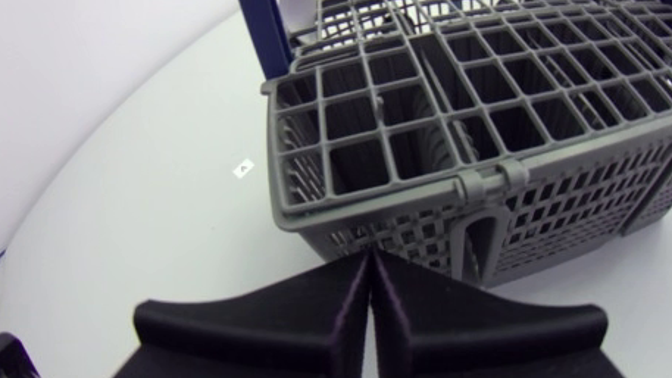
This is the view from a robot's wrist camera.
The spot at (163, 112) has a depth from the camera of 0.401 metres.
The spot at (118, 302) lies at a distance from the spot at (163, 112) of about 0.259 metres.
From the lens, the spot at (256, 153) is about 0.292 metres away.
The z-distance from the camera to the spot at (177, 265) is 0.248 metres.
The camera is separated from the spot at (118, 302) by 0.245 metres.
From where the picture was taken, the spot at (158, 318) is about 0.040 metres away.
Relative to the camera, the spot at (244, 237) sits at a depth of 0.243 metres.
